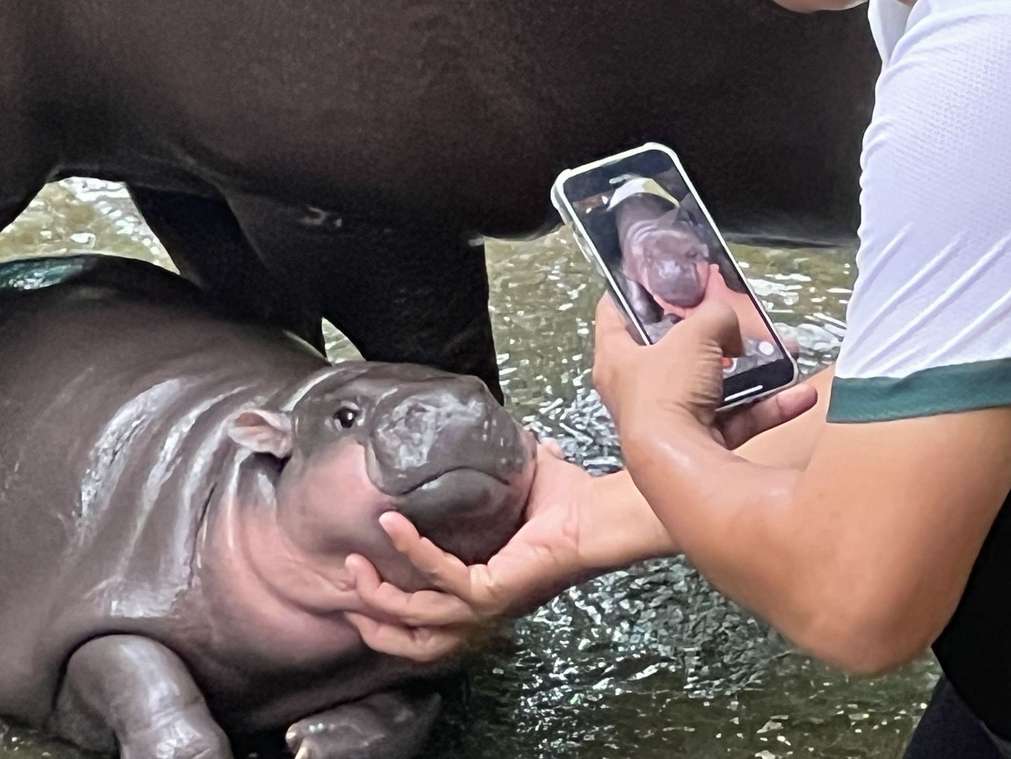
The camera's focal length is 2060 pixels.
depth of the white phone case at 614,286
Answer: 109.9 cm.
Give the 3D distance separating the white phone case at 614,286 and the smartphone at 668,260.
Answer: 3.7 cm.
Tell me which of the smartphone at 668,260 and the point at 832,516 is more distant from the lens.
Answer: The smartphone at 668,260.
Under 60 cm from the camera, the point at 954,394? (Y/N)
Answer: N.
